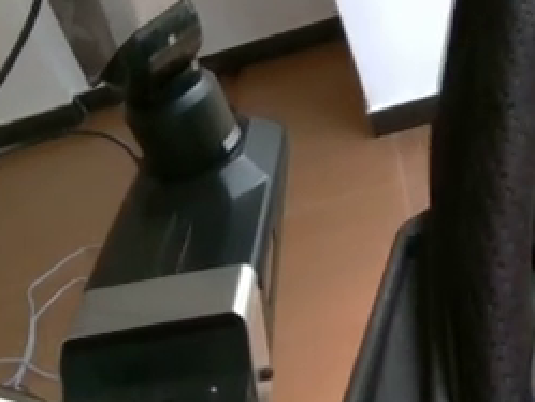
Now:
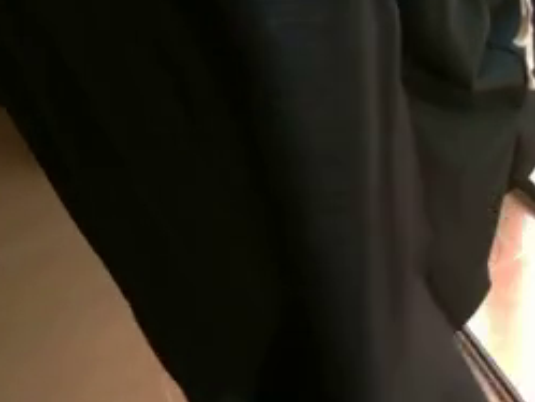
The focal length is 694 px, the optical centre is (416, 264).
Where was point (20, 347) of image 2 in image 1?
[318, 292]
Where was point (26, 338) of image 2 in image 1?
[324, 285]
